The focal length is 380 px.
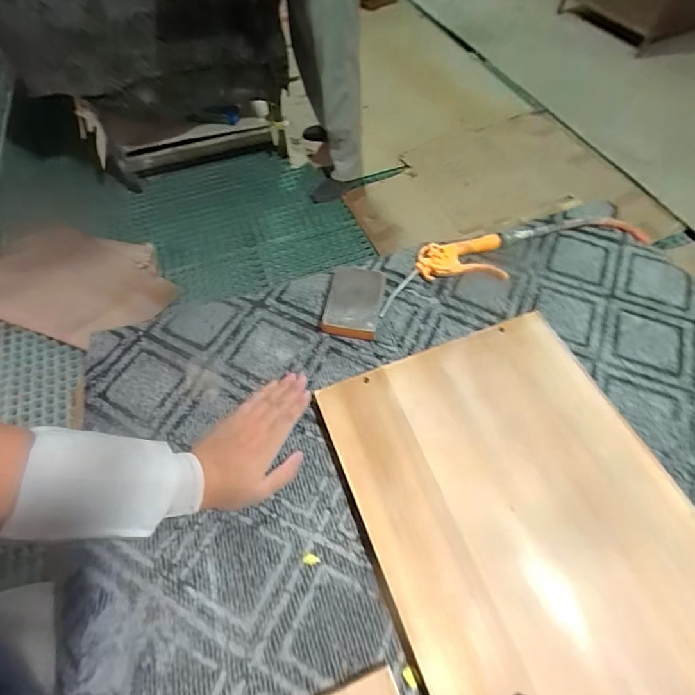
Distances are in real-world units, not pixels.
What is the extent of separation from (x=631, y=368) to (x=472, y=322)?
20.5 cm

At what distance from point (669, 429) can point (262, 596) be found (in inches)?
19.34

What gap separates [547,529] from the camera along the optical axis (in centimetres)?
39.0

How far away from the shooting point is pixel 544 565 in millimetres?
377

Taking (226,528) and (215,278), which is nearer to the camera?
(226,528)

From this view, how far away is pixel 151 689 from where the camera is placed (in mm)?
332

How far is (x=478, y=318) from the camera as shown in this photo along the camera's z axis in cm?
52.8

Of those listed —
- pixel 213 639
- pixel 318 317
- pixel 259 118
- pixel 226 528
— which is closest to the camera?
pixel 213 639

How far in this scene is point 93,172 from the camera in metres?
2.182

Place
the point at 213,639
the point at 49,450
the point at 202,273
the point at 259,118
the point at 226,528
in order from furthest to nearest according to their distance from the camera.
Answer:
the point at 259,118
the point at 202,273
the point at 226,528
the point at 213,639
the point at 49,450

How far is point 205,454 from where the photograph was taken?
1.340 ft

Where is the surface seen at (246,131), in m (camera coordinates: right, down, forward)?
(-0.531, -1.139, 2.000)

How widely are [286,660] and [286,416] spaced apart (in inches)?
8.93

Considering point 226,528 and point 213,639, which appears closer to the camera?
point 213,639

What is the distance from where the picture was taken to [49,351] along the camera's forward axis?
1.494 meters

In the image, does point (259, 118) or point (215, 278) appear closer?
point (215, 278)

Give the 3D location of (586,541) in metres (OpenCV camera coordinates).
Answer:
(0.242, 0.196, 0.385)

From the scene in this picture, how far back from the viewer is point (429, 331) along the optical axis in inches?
20.49

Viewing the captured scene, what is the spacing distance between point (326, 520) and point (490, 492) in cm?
17.9

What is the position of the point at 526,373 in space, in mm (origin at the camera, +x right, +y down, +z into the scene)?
(218, 32, 463)

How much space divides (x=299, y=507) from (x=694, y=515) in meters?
0.403

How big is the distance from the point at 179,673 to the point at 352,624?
15.8 centimetres

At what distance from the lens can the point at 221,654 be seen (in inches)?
13.64
